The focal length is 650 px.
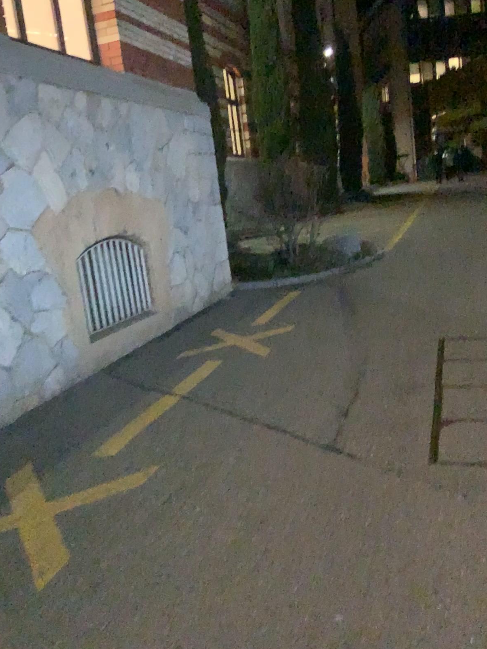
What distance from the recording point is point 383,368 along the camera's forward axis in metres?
4.52

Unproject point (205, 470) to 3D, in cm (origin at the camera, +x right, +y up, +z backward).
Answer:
(-19, -72, -326)

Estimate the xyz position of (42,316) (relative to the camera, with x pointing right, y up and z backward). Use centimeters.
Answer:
(-143, 6, -470)

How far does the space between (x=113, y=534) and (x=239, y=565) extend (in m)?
0.62

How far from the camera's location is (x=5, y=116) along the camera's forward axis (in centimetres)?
444

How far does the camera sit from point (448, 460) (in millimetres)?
3077

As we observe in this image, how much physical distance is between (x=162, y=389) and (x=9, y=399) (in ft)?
3.28

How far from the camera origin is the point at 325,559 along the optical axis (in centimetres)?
240

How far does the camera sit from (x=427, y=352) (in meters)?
4.69

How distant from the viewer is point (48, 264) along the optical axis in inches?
188

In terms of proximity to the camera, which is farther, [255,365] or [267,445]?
[255,365]

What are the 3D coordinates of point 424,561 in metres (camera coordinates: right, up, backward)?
(0.64, -0.84, -2.32)

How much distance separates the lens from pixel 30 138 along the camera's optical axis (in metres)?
4.68

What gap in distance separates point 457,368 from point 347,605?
101 inches

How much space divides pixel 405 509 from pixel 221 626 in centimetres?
97

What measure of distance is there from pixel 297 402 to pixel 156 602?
203 cm

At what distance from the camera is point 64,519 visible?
2.94m

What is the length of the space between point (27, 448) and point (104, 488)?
0.90 metres

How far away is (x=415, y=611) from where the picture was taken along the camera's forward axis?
2057 millimetres
